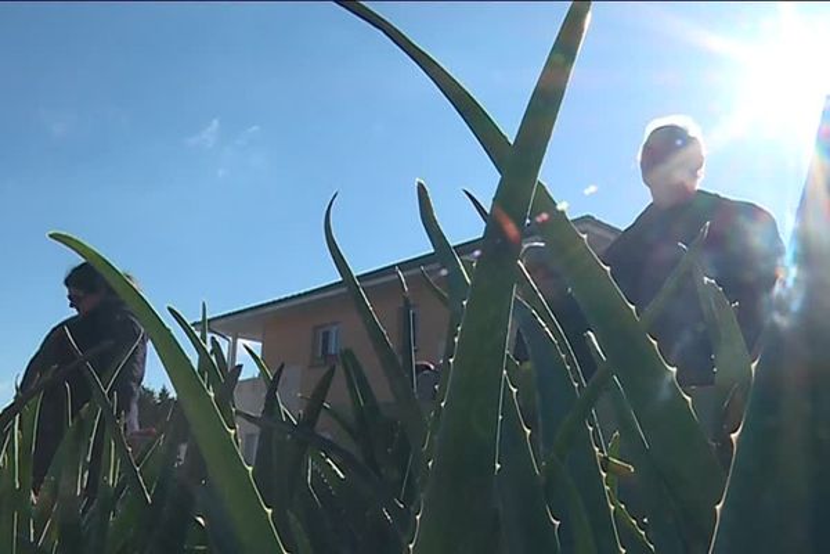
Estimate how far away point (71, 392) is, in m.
1.592
